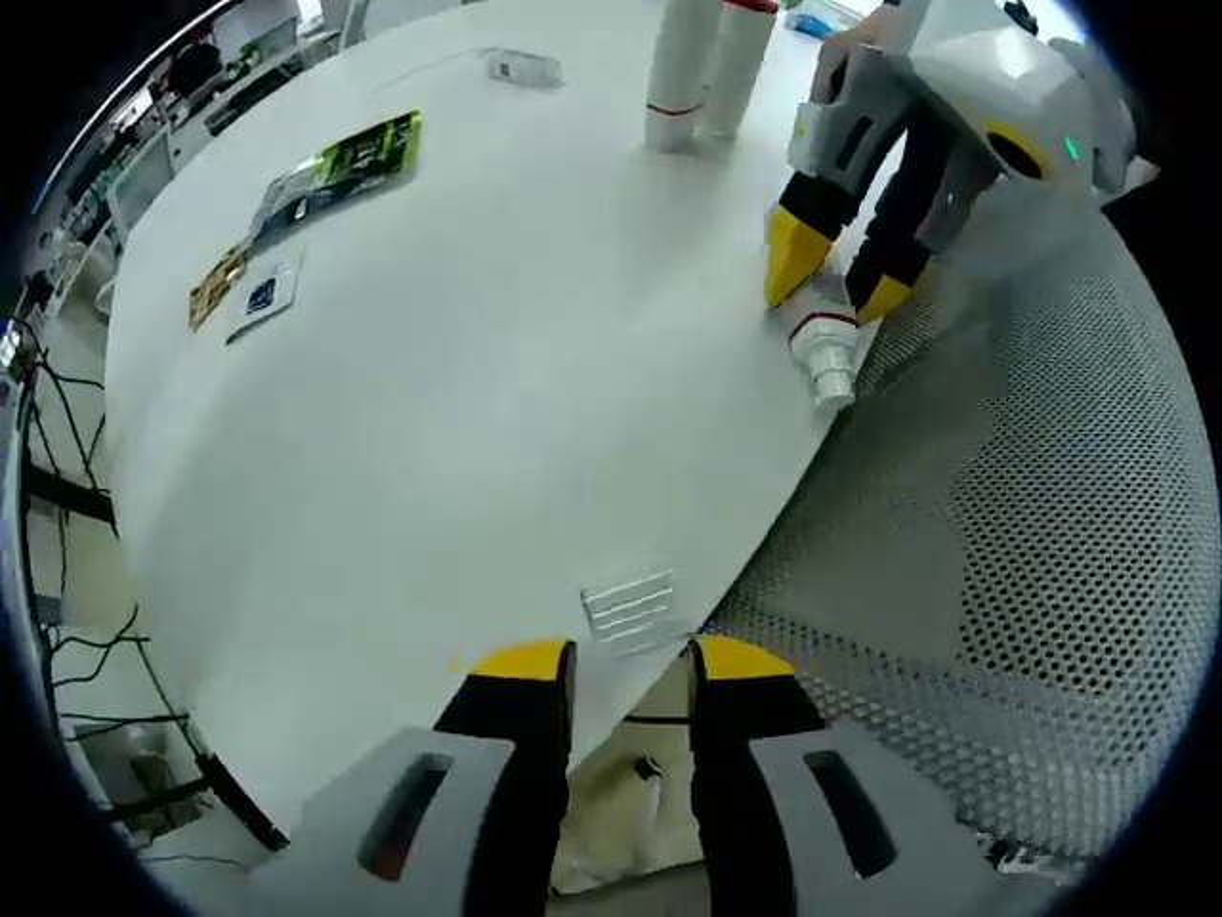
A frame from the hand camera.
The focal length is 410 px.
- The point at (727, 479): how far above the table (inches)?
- 0.0in.
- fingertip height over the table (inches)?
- 0.7in.
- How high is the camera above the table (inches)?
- 6.0in.
